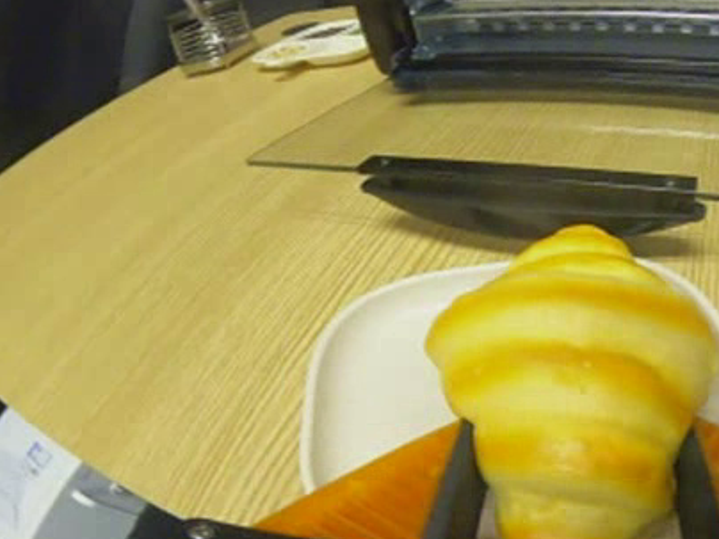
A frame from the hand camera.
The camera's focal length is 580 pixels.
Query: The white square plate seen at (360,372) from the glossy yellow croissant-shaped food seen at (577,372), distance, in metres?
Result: 0.109 metres
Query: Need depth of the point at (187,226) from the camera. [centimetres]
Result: 37.4 centimetres
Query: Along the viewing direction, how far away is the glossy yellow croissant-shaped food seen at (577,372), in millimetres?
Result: 117 millimetres
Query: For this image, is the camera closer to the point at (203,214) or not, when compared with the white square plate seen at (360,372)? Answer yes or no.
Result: no
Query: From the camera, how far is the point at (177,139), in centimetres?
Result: 52.5 centimetres
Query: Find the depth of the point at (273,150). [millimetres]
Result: 418 millimetres
